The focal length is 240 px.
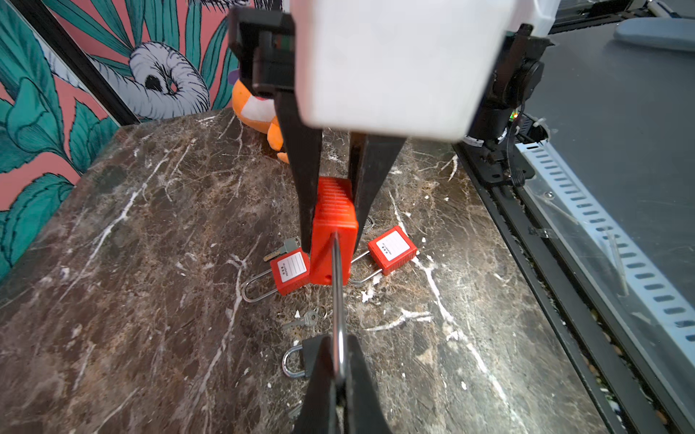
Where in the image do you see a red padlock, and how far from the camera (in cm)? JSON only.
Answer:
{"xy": [333, 225], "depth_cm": 11.0}

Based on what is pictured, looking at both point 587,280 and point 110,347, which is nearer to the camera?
point 587,280

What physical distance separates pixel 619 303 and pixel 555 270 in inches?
2.07

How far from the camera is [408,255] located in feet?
0.932

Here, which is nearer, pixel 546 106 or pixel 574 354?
pixel 574 354

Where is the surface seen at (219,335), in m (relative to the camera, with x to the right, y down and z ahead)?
(-0.136, 0.133, 0.275)

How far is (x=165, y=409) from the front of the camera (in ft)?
0.787

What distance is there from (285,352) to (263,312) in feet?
0.167

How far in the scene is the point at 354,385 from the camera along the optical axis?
0.067 metres

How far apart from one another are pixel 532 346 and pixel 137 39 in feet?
2.725

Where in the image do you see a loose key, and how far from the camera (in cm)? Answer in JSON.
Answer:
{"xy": [308, 319], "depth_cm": 27.2}

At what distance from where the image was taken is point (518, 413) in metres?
0.205

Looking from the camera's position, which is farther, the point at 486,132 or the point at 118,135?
the point at 118,135

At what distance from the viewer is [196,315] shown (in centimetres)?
29.2

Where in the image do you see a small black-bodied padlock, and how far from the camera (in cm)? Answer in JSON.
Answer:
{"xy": [294, 362], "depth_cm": 24.9}

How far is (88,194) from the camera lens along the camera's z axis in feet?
1.482

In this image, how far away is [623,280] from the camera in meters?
0.247

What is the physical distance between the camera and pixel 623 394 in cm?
20.3

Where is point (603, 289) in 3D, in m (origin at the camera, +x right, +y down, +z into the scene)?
(0.269, 0.076, 0.248)

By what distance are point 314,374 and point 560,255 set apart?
32.8 cm
